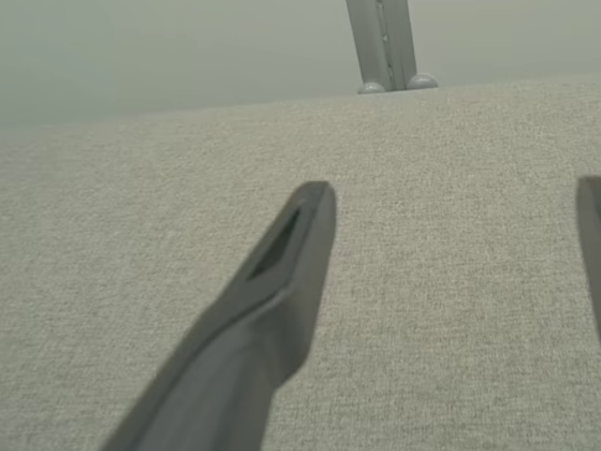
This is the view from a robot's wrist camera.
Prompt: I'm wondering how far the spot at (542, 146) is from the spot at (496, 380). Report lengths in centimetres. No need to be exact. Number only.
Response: 17

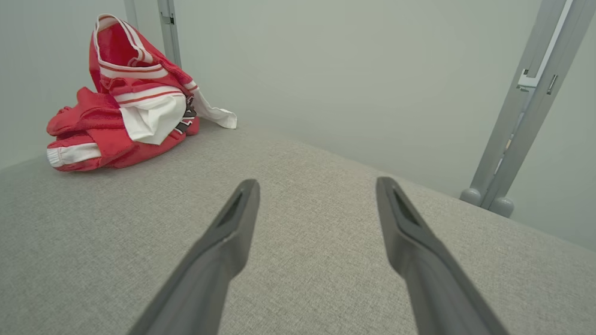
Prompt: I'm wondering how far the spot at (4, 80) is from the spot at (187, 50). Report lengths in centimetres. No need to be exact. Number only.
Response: 48

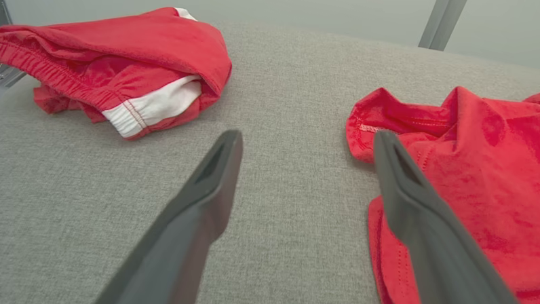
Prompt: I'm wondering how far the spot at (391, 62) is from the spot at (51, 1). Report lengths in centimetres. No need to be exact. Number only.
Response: 76

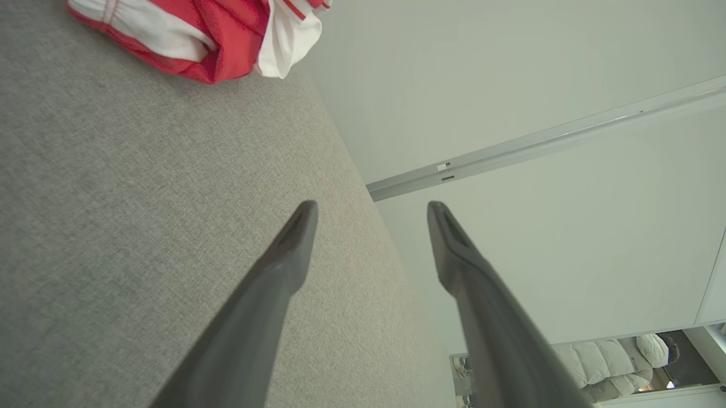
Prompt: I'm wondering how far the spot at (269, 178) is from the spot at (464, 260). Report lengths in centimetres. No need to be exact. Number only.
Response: 20

